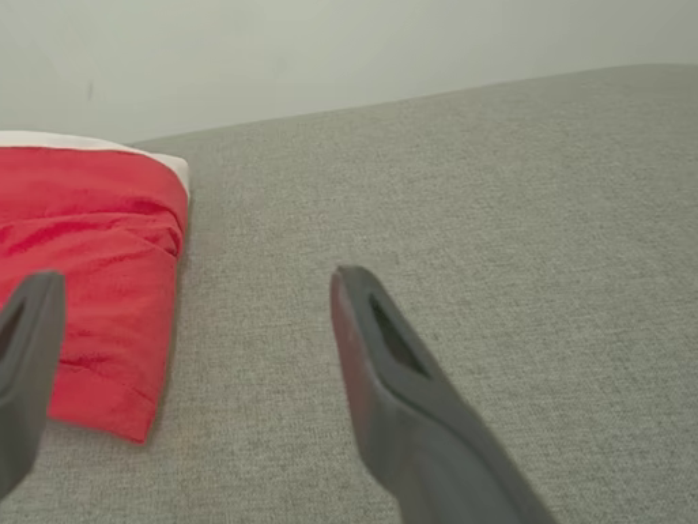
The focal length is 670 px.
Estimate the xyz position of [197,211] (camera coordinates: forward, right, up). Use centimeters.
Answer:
(34.9, -8.1, 2.7)

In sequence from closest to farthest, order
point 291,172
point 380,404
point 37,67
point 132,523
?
point 380,404 → point 132,523 → point 291,172 → point 37,67

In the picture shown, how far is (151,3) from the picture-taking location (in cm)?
57.4

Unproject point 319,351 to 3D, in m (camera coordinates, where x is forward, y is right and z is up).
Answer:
(0.259, -0.012, -0.034)

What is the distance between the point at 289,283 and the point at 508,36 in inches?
17.06

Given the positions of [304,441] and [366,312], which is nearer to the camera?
[366,312]

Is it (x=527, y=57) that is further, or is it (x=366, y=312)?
(x=527, y=57)

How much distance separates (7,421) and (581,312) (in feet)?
0.761

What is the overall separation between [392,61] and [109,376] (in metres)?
0.482

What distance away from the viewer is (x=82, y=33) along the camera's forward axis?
1.893 ft

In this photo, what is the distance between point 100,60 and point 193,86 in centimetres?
9.0

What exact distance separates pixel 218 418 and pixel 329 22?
1.508 ft

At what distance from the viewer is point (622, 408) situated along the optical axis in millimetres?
236

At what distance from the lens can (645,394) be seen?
240 mm

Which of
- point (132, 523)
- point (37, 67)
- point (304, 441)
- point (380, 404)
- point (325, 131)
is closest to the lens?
point (380, 404)

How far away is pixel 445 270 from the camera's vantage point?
0.295 m

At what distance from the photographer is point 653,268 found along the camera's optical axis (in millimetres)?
292

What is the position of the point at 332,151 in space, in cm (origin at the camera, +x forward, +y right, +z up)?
(40.5, -1.1, 6.6)

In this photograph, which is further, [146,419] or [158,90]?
[158,90]

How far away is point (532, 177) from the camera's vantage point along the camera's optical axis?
35.7 cm

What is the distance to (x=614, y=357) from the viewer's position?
0.253m

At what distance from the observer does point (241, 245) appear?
0.318 m

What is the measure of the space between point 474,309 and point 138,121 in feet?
1.507
